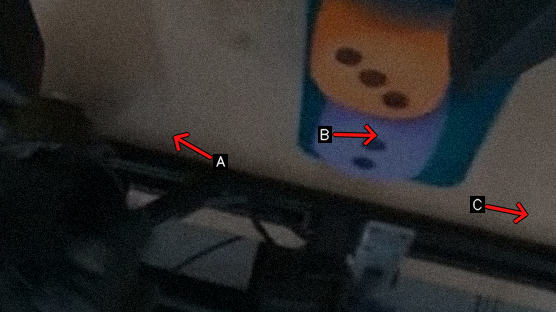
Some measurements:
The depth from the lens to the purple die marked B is 43.9 cm.
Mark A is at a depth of 69.0 cm.
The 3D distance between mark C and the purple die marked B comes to 27.7 cm.
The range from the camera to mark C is 64.1 cm.
